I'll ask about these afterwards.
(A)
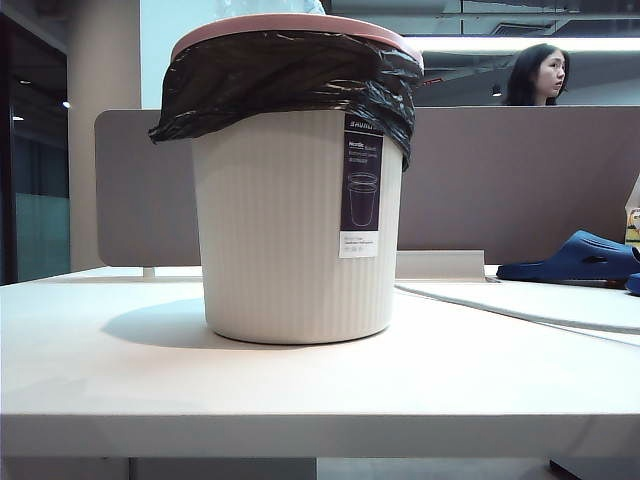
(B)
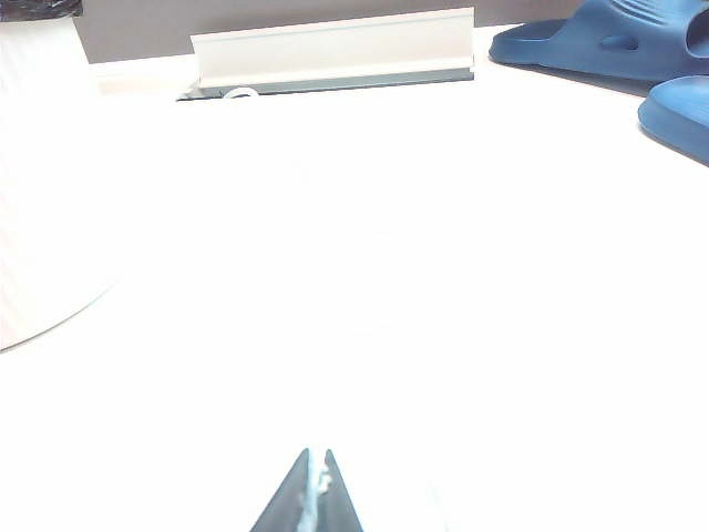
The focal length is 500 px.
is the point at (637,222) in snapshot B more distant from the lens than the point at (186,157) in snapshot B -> no
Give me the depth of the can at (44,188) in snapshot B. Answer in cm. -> 28.2 cm
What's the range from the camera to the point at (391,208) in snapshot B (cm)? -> 37.4 cm
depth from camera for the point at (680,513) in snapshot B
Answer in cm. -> 18.6 cm
